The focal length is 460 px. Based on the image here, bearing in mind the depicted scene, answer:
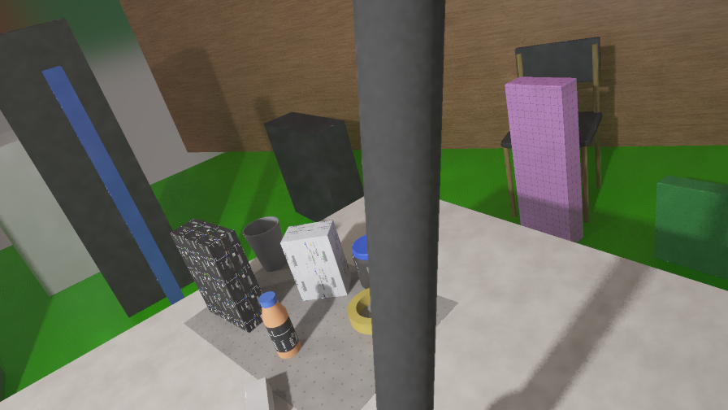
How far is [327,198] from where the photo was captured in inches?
112.38

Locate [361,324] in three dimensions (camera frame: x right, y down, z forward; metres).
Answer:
(-0.005, 0.217, 0.849)

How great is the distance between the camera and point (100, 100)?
239.3 cm

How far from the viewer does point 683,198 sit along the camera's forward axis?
184.9cm

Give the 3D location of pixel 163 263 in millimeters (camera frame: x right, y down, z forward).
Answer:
(-875, 257, 2030)

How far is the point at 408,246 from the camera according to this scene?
0.27 m

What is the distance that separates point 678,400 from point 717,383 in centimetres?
6.0

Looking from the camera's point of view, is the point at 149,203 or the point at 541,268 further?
the point at 149,203

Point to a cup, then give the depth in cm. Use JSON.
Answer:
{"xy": [266, 242], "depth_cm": 108.7}

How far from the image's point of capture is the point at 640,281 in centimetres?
80.4

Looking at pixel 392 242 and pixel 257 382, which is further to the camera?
pixel 257 382

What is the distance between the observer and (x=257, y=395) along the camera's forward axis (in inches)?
29.33

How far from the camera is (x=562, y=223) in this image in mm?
2257

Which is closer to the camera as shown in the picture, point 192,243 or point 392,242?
point 392,242

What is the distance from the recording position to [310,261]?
943mm

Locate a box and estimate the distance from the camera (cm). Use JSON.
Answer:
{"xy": [220, 272], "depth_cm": 87.7}

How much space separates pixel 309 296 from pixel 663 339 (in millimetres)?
634

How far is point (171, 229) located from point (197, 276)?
194.4 cm

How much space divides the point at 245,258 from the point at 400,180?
0.72m

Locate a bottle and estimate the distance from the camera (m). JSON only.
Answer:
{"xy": [279, 325], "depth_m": 0.820}
